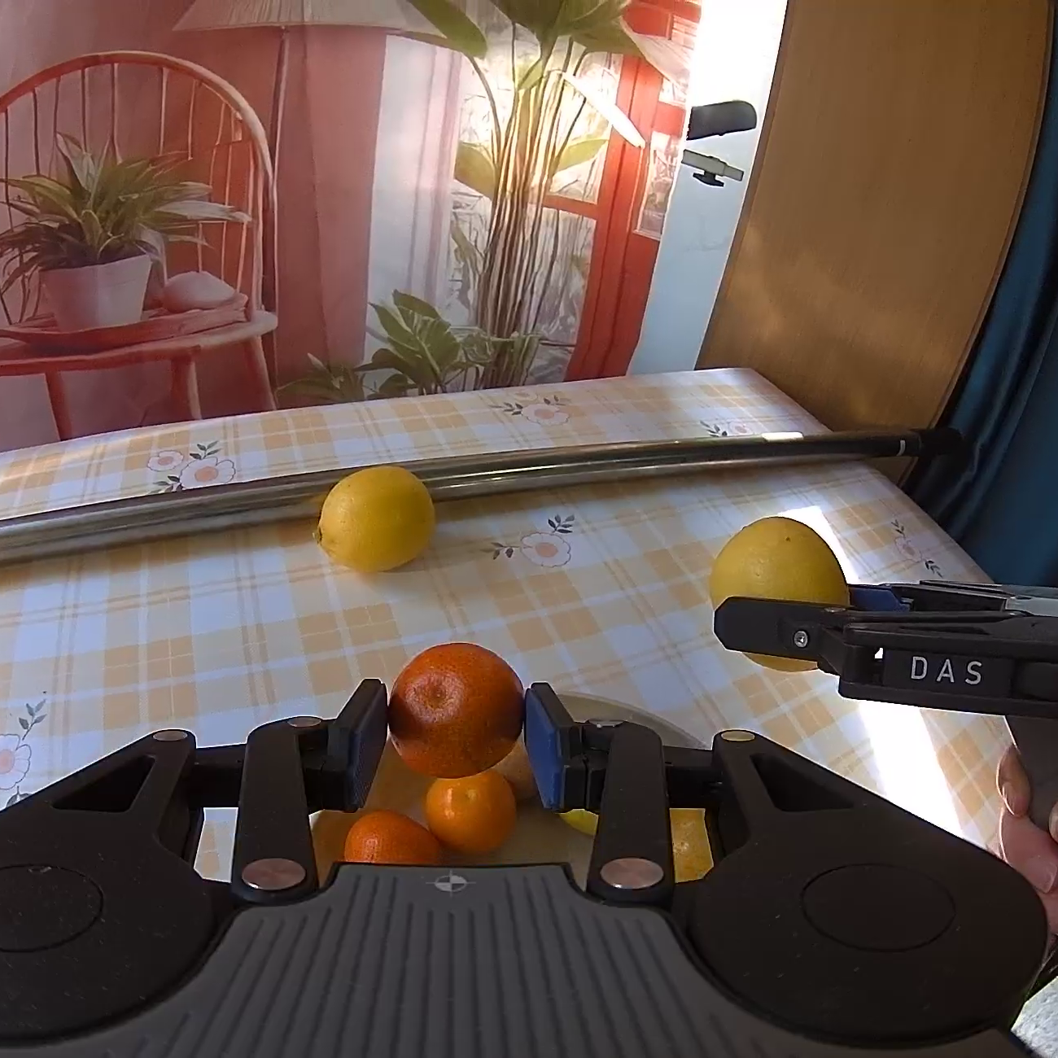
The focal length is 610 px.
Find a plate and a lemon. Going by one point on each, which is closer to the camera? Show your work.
Plate: at (542, 839), depth ~ 22.9 cm
Lemon: at (379, 516), depth ~ 30.9 cm
Comparison: 22.9 < 30.9
Answer: plate
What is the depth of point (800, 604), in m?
0.175
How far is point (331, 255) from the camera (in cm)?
64.9
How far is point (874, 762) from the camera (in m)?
0.264
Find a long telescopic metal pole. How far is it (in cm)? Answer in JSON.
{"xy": [72, 531], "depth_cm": 30.8}
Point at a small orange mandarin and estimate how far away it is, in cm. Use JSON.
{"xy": [469, 813], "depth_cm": 20.3}
